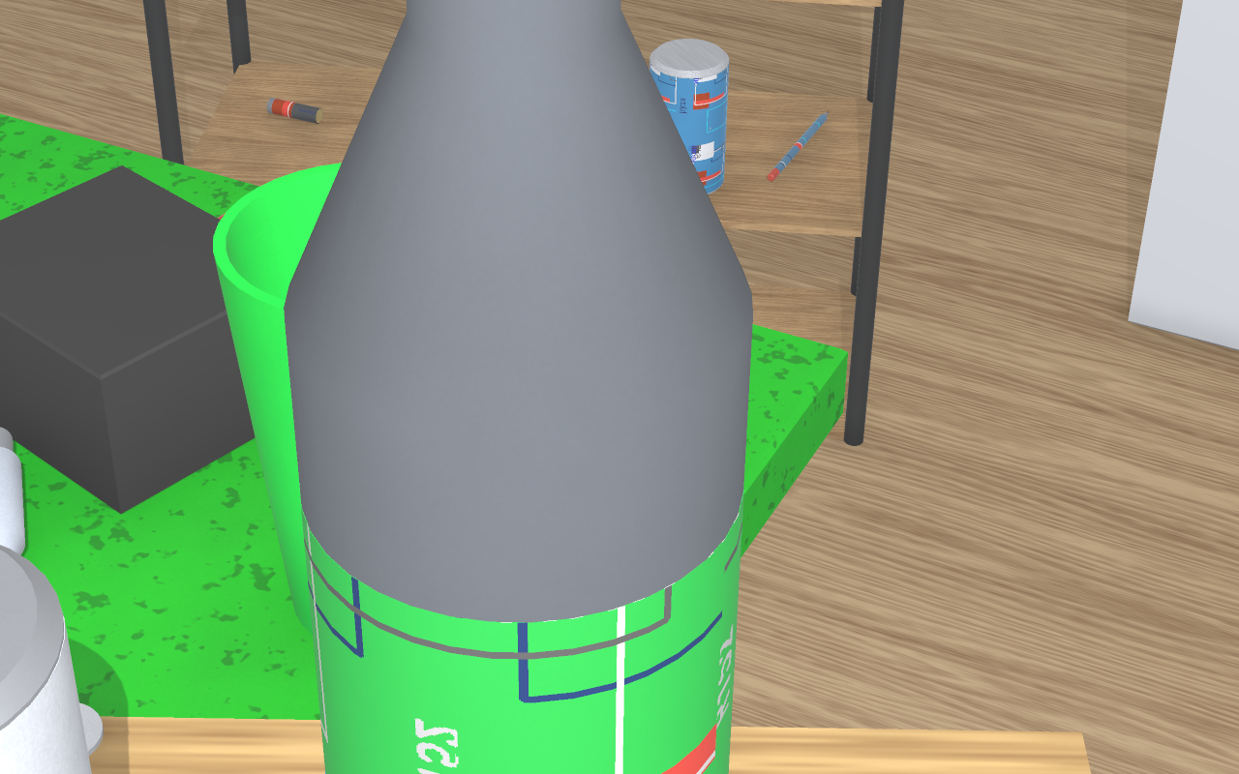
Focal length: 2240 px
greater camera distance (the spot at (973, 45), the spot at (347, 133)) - the spot at (973, 45)
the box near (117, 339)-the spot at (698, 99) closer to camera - the box near (117, 339)
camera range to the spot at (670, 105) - 1.86 meters
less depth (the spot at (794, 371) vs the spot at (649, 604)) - the spot at (649, 604)
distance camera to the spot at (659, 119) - 0.34 meters
